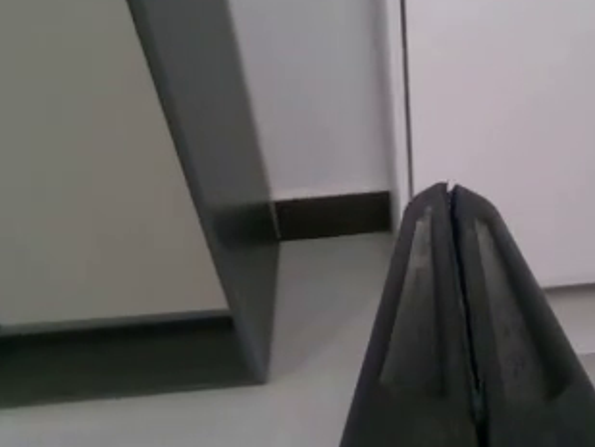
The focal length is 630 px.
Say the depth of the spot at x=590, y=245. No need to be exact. 0.52 meters
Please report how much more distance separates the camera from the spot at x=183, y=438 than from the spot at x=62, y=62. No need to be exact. 0.22 meters
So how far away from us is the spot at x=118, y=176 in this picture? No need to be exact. 0.48 meters
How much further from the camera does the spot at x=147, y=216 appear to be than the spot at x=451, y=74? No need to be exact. 0.09 meters
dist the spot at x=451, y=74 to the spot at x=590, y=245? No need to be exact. 0.22 meters
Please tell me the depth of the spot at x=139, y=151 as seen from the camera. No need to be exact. 0.46 meters
